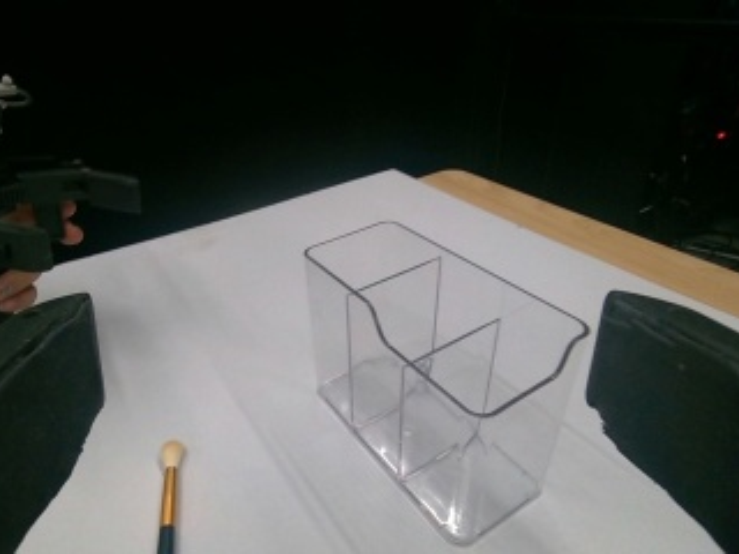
[request] Suppose the image is cut down the middle and the two halves trade places. Would the brush located at [174, 448] then sit in the right-hand half?
[reply] yes
[request] Pulling the brush located at [174, 448] to centre it in the picture: is the leading edge its right or left side?
[reply] right
